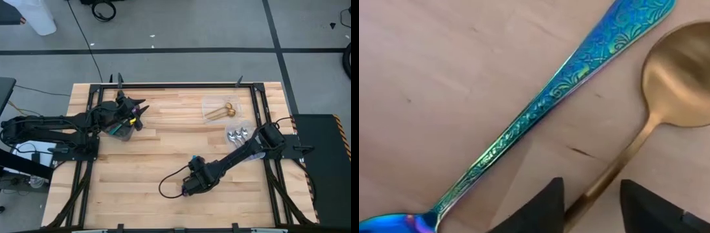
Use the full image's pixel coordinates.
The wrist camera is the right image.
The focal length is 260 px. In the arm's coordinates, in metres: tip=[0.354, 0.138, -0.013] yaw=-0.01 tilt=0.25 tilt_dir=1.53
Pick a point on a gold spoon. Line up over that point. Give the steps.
Gold spoon: at (700, 70)
Going straight down, the gripper lands at: (597, 188)
Gap right in the picture ≈ 0.039 m
Gap up in the picture ≈ 0.047 m
Picture right, in the arm's axes = (cos(yaw), sin(yaw)) = (cos(-0.01), sin(-0.01)) = (1.000, -0.010)
Picture up, in the arm's axes = (-sin(yaw), cos(yaw)) = (0.010, 1.000)
Move = gap right × picture right + gap up × picture up = 0.039 × (1.000, -0.010) + 0.047 × (0.010, 1.000) = (0.039, 0.047) m
New position = tip + move = (0.354, 0.138) + (0.039, 0.047) = (0.393, 0.185) m
Distance to move = √(0.039² + 0.047²) = 0.061 m
Lined up before moving (within 0.02 m)? 0.061 ≥ 0.02, so no
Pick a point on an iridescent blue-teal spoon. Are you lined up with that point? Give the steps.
Iridescent blue-teal spoon: at (558, 95)
Going straight down, the gripper lands at: (597, 188)
Gap right in the picture ≈ -0.015 m
Gap up in the picture ≈ 0.038 m
Picture right, in the arm's axes = (cos(yaw), sin(yaw)) = (cos(-0.01), sin(-0.01)) = (1.000, -0.010)
Picture up, in the arm's axes = (-sin(yaw), cos(yaw)) = (0.010, 1.000)
Move = gap right × picture right + gap up × picture up = -0.015 × (1.000, -0.010) + 0.038 × (0.010, 1.000) = (-0.015, 0.038) m
New position = tip + move = (0.354, 0.138) + (-0.015, 0.038) = (0.339, 0.176) m
Distance to move = √((-0.015)² + 0.038²) = 0.041 m
Lined up (within 0.02 m)? 0.041 ≥ 0.02, so no
